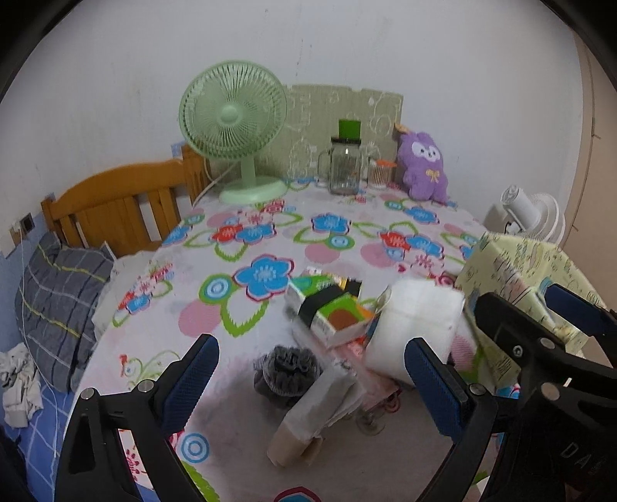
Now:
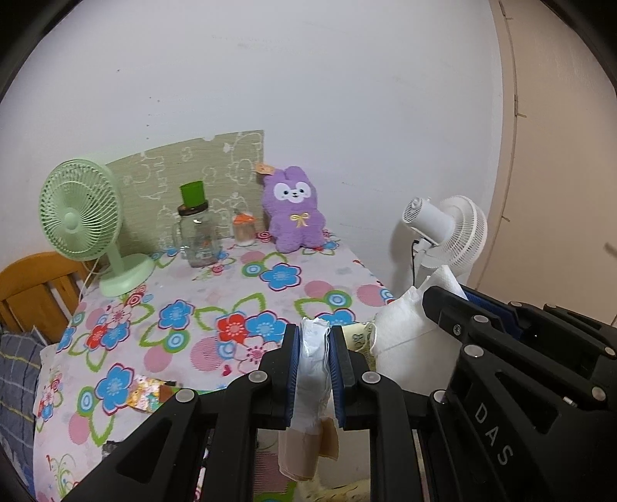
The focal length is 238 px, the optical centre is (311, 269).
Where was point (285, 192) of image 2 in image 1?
[422, 150]
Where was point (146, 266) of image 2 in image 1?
[278, 186]
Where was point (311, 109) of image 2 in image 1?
[441, 89]
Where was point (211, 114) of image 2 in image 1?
[360, 70]
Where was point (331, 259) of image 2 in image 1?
[456, 214]
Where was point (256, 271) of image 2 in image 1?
[398, 207]
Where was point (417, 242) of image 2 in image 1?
[509, 224]
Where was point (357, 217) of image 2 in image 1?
[464, 191]
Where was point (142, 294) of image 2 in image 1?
[281, 206]
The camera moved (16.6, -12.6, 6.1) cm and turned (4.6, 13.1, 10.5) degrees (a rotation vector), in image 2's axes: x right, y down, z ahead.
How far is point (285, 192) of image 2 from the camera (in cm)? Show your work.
Same point in image 1: (422, 150)
Lens distortion: too large to triangulate
Estimated depth ≈ 53.4 cm
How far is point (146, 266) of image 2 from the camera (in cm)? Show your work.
Same point in image 1: (278, 186)
Lens distortion: too large to triangulate
Estimated depth ≈ 47.4 cm
